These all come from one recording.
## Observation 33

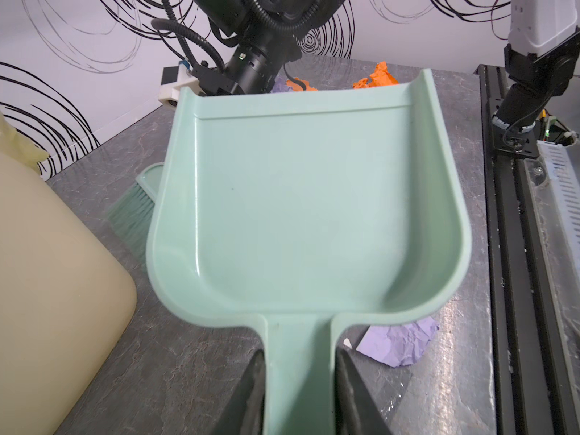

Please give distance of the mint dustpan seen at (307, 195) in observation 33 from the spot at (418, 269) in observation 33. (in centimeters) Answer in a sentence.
It's about 6.6 cm.

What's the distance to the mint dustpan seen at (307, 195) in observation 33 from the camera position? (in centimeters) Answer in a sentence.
I'd say 13.4 cm.

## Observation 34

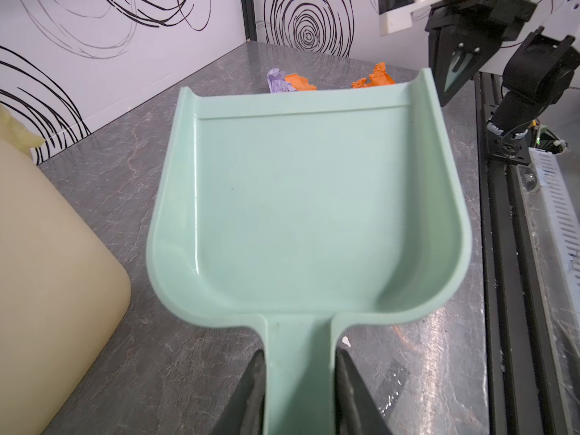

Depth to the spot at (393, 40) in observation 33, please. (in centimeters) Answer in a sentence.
That's 70.9 cm.

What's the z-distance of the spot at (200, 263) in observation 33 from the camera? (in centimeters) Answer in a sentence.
It's about 13.3 cm away.

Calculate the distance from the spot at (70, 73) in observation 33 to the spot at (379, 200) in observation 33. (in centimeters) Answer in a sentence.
The distance is about 64.1 cm.

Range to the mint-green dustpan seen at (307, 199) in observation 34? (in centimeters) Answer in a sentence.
I'd estimate 13.2 cm.

